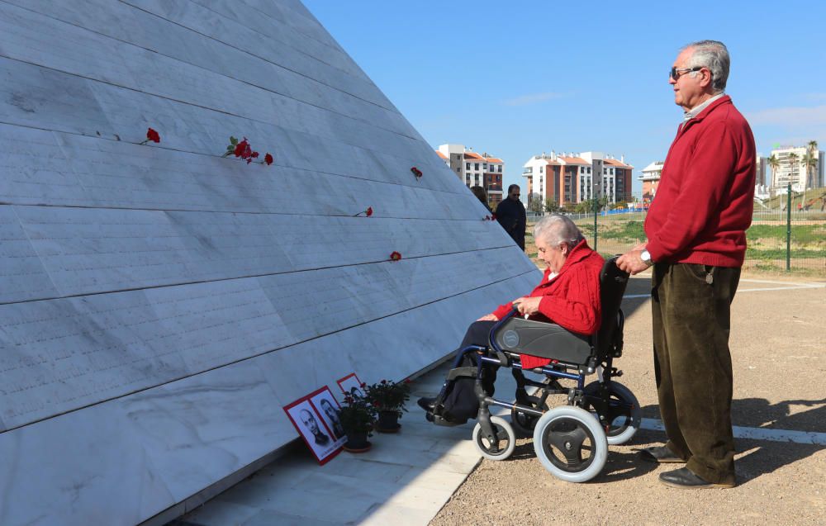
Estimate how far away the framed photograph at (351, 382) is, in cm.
433.2
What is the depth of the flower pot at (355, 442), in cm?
388.5
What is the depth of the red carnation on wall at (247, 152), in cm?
497.3
